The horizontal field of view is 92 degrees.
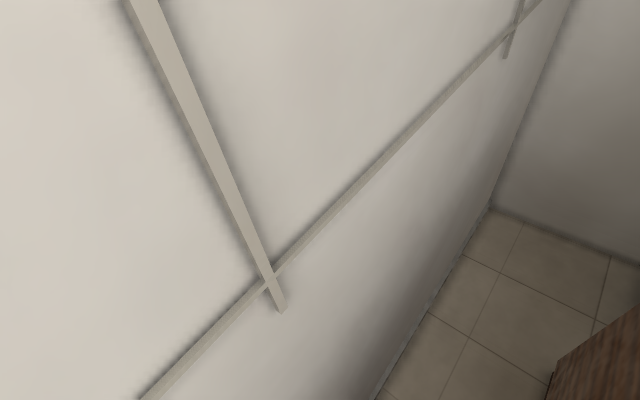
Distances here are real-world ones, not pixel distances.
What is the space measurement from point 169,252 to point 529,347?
1298mm

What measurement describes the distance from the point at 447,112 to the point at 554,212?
48.38 inches

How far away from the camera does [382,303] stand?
1.844ft

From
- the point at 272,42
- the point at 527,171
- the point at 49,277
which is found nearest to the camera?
the point at 49,277

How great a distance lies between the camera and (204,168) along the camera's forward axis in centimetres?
14.3

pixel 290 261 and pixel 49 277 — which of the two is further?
pixel 290 261

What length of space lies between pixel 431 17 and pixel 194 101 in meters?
0.230

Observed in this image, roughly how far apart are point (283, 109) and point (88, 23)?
0.297ft

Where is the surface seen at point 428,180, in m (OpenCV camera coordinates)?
(0.163, -0.029, 0.463)

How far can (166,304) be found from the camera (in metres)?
0.159

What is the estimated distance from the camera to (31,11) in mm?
81

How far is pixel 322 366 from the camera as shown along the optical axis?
0.426 metres

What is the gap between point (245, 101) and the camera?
0.146 meters

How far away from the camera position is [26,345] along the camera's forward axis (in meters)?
0.114

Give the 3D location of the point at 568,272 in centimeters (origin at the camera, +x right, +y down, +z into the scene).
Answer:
(98.8, 28.8, 122.3)

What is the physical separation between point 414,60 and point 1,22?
0.260 m

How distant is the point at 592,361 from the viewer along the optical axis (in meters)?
0.726

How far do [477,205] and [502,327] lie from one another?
44.7 cm

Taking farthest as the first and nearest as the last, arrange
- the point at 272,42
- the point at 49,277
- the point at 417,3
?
the point at 417,3 → the point at 272,42 → the point at 49,277

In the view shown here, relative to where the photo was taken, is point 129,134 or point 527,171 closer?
point 129,134

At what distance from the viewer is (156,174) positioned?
0.126 meters

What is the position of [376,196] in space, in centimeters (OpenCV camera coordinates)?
(6.0, -0.4, 32.5)
